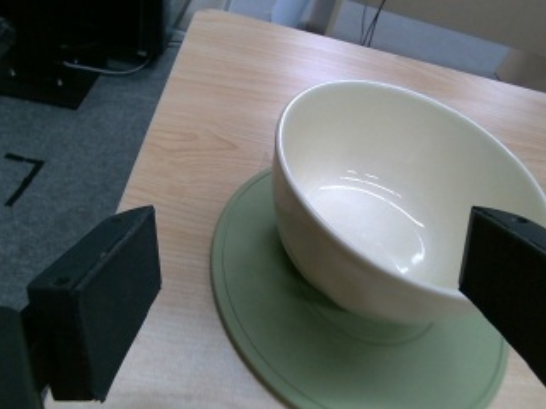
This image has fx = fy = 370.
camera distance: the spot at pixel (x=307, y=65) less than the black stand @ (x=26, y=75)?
yes
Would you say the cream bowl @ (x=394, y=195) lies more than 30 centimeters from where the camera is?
no
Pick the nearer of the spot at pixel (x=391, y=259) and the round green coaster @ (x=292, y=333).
the round green coaster @ (x=292, y=333)
